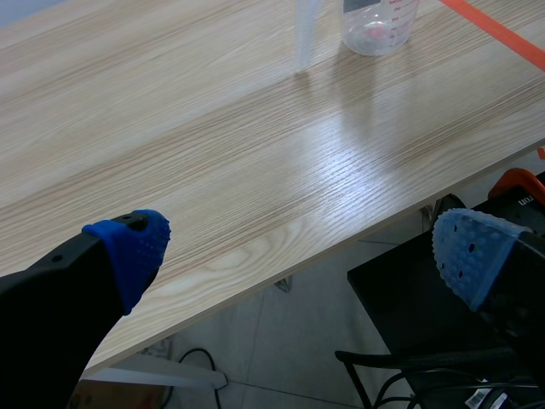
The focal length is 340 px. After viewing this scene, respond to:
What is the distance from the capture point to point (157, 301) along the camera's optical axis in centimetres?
27.2

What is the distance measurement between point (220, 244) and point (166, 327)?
7.8 cm

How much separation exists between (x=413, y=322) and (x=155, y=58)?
486 mm

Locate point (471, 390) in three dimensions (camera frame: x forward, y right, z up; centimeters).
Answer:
(38.4, 22.7, -20.8)

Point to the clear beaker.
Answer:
(379,22)

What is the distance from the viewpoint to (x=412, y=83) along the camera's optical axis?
33.7 cm

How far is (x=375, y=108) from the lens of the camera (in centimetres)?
33.0

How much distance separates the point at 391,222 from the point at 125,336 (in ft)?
0.765

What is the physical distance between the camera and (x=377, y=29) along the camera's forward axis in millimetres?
333

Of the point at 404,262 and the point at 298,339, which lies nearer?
the point at 404,262

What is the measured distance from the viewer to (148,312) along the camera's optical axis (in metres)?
0.268

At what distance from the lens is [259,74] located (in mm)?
383

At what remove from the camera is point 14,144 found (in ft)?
1.296

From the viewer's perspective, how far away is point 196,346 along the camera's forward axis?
0.964 m

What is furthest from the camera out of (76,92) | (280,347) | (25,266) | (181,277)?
(280,347)

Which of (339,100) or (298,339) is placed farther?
(298,339)

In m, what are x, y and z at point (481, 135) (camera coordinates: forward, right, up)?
(0.295, 0.183, 0.067)

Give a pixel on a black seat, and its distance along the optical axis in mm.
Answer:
(426, 315), 442 mm

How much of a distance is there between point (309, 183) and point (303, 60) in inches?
6.08
